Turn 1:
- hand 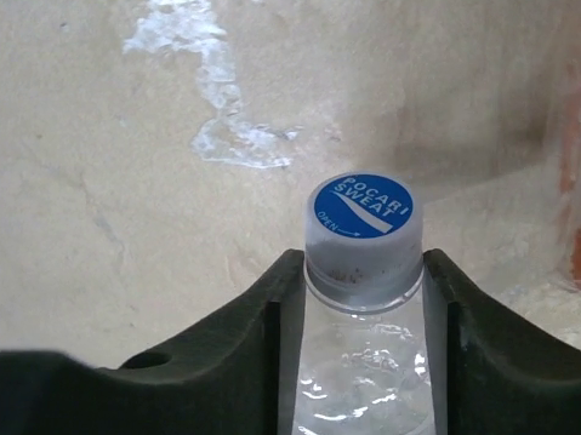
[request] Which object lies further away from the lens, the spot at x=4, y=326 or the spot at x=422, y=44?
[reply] Between the spot at x=4, y=326 and the spot at x=422, y=44, the more distant from the lens is the spot at x=4, y=326.
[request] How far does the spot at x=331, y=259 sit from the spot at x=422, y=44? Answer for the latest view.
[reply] The vector from the spot at x=422, y=44 to the spot at x=331, y=259 has a length of 5.9 cm.
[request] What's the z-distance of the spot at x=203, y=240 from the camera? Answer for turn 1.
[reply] The distance from the camera to the spot at x=203, y=240 comes out to 20.9 cm.
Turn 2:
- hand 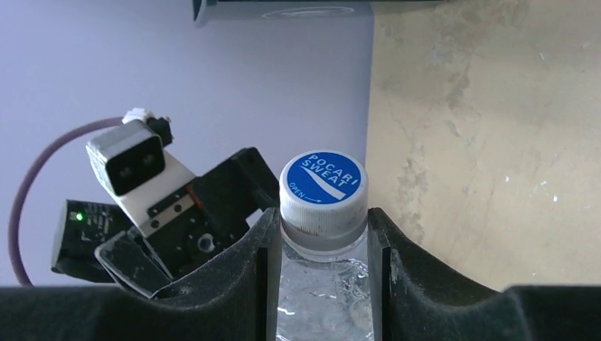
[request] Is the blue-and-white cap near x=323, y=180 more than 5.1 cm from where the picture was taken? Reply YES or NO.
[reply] YES
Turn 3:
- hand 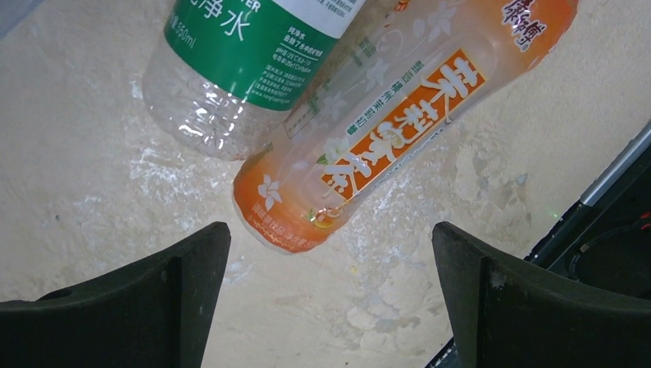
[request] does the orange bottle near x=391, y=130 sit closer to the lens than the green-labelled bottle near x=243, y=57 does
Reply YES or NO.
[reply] NO
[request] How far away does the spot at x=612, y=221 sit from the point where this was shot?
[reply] The range from the camera to the spot at x=612, y=221 is 27.9 cm.
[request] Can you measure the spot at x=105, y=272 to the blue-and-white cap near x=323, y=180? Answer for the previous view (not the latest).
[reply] In the real scene, the spot at x=105, y=272 and the blue-and-white cap near x=323, y=180 are separated by 28.3 cm, point to point.
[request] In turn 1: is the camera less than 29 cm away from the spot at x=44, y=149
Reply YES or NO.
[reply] YES
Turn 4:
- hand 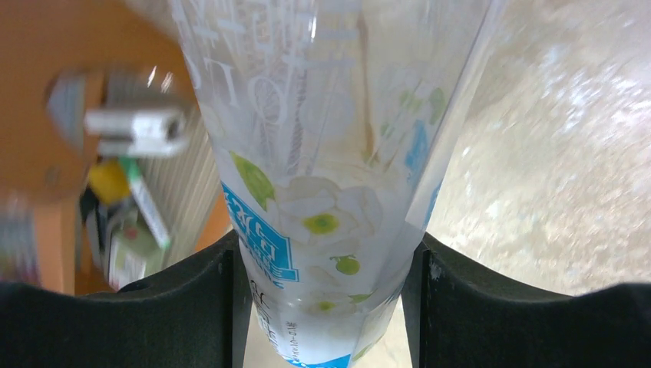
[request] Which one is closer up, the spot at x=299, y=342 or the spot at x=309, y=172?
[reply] Of the spot at x=299, y=342 and the spot at x=309, y=172, the camera is closer to the spot at x=309, y=172.
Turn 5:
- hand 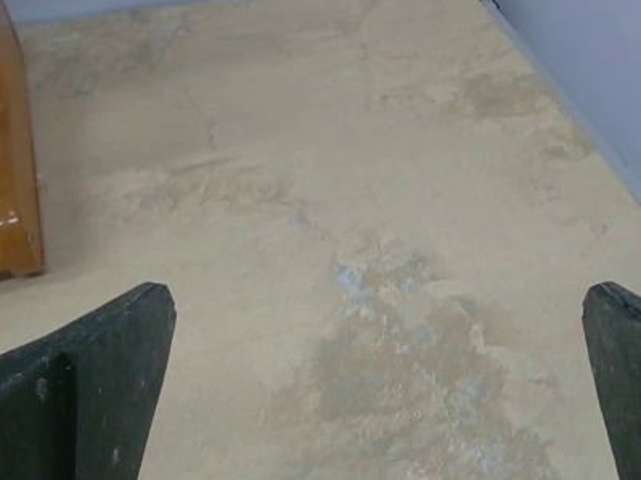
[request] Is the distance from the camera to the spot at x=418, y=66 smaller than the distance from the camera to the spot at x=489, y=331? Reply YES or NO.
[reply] NO
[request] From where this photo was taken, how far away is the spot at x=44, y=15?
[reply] The spot at x=44, y=15 is at a depth of 47.7 cm.
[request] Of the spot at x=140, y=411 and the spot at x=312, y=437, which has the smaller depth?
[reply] Out of the spot at x=140, y=411 and the spot at x=312, y=437, closest to the camera is the spot at x=140, y=411.
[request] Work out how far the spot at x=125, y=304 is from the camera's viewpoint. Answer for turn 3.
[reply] The estimated depth of the spot at x=125, y=304 from the camera is 7.7 cm.
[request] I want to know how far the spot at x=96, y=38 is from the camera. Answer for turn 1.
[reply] The spot at x=96, y=38 is at a depth of 16.0 cm.
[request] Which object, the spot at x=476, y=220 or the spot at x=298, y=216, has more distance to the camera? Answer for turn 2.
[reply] Between the spot at x=476, y=220 and the spot at x=298, y=216, the more distant from the lens is the spot at x=476, y=220.
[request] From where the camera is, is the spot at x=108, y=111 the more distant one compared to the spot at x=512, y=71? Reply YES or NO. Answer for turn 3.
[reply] YES
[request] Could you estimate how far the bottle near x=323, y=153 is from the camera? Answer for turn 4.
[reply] The camera sees the bottle near x=323, y=153 at a depth of 6.9 cm.
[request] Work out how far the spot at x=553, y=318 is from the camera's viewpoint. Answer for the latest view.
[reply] The distance between the lens and the spot at x=553, y=318 is 29.5 cm.
